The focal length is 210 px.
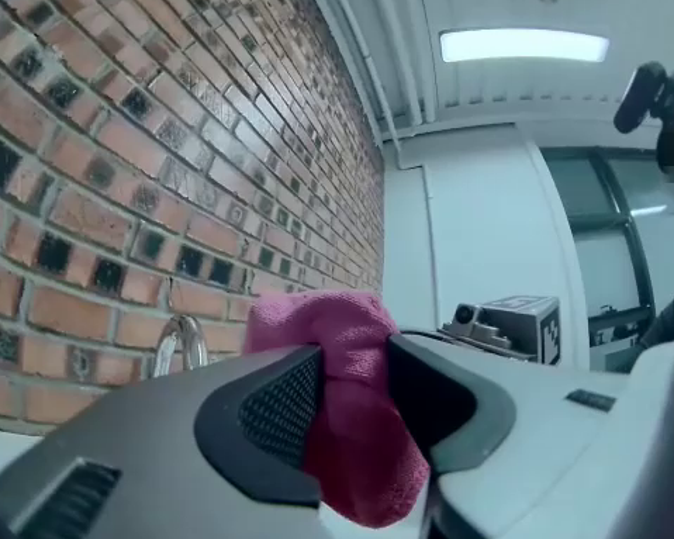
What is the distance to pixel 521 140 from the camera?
4.258 ft

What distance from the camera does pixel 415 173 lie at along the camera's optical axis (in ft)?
5.539

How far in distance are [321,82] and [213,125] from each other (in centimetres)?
66.1

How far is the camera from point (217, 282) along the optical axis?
1.246 feet

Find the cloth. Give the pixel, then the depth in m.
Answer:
[320,322], 0.104 m

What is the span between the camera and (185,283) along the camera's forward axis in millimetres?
321

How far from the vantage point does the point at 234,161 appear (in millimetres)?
389

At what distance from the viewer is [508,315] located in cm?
14.1

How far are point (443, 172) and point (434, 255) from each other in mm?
770

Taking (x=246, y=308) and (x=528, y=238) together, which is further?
(x=528, y=238)

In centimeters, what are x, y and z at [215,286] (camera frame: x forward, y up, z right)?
(37.7, -3.6, -22.7)

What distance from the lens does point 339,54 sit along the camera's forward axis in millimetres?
861

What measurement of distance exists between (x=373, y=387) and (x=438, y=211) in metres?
1.699

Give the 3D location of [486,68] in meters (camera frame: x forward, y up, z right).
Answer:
(1.048, 1.663, 1.256)

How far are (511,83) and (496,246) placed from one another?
1.576 meters

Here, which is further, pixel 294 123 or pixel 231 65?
pixel 294 123

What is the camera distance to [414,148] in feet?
5.717

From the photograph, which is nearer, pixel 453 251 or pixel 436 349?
pixel 436 349
